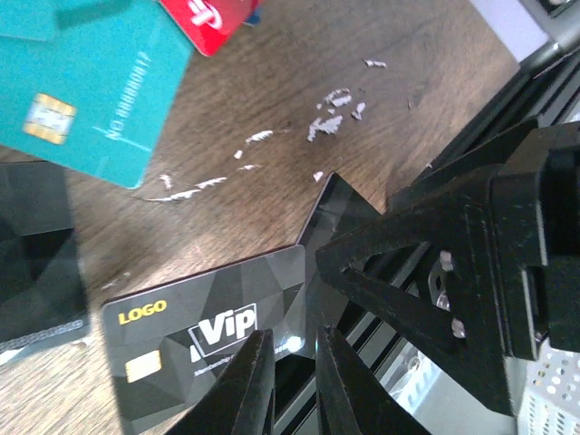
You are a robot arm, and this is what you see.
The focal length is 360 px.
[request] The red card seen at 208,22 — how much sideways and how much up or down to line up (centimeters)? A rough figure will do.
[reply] 3 cm left, 8 cm up.
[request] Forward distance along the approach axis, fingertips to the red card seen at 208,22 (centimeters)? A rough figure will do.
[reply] 5 cm.
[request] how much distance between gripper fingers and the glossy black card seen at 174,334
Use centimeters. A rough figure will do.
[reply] 6 cm.
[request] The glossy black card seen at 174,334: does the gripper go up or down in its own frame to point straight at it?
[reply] Down.
